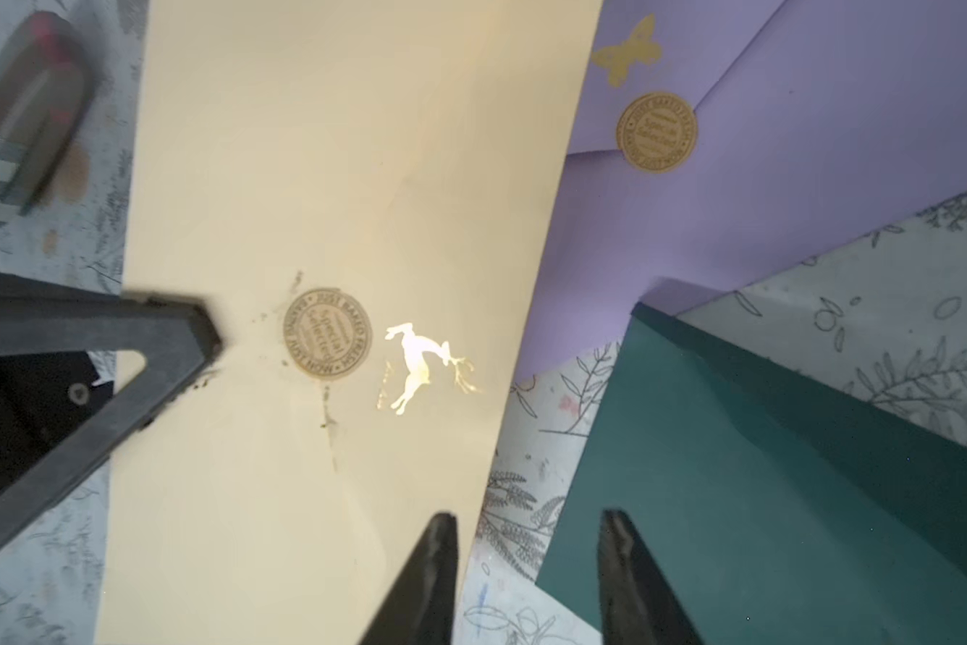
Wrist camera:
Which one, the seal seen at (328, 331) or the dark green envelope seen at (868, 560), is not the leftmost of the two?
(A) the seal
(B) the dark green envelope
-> (B) the dark green envelope
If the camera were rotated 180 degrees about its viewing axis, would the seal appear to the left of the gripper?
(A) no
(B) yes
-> (A) no
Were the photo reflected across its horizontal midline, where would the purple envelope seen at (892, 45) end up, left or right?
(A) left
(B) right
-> (B) right
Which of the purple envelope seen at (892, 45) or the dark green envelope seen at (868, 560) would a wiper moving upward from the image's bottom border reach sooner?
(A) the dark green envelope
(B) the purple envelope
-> (A) the dark green envelope
